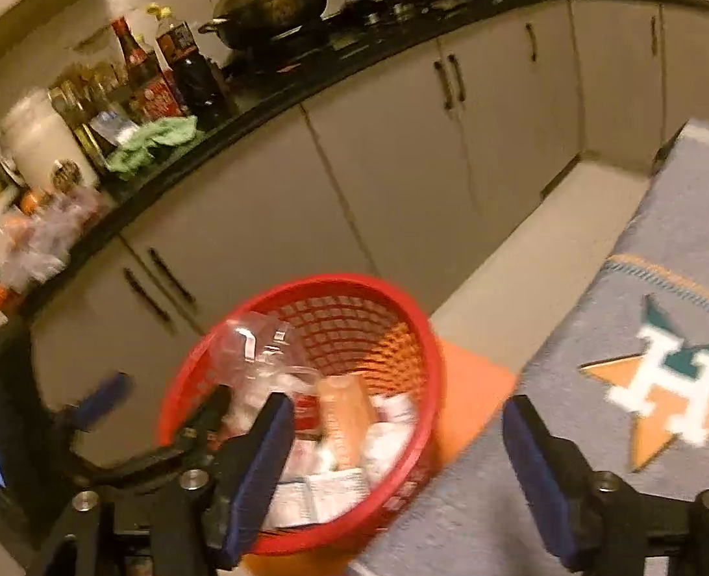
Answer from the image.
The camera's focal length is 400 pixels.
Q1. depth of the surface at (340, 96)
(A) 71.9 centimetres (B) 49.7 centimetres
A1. (A)

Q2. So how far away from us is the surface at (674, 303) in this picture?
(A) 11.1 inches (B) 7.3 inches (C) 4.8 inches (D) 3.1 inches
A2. (B)

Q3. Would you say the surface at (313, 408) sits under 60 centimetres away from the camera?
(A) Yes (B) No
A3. (A)

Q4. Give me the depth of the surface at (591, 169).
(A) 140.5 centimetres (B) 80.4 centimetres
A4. (A)

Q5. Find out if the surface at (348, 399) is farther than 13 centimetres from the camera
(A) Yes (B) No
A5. (A)

